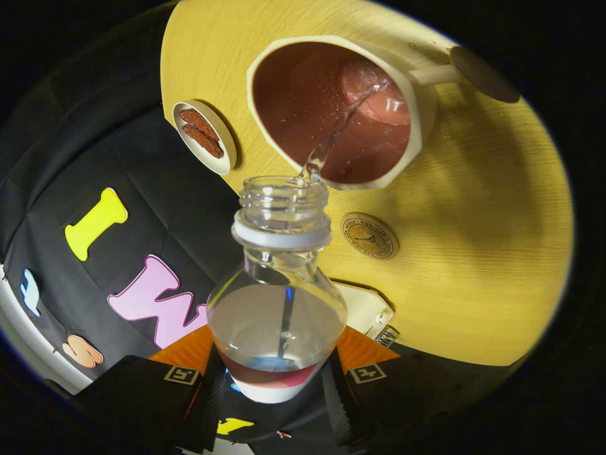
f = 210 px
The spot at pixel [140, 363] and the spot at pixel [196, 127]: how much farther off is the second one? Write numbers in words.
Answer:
twenty-nine centimetres
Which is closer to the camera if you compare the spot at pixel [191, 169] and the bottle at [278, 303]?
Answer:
the bottle at [278, 303]
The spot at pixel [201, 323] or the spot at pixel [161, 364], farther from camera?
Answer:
the spot at pixel [201, 323]
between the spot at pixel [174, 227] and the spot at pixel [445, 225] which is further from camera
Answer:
the spot at pixel [174, 227]
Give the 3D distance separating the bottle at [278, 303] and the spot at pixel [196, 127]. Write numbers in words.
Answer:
forty-four centimetres
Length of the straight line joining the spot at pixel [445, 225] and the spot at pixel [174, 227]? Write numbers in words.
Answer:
sixty-nine centimetres
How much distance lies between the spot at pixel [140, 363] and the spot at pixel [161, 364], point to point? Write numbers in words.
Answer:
one centimetre
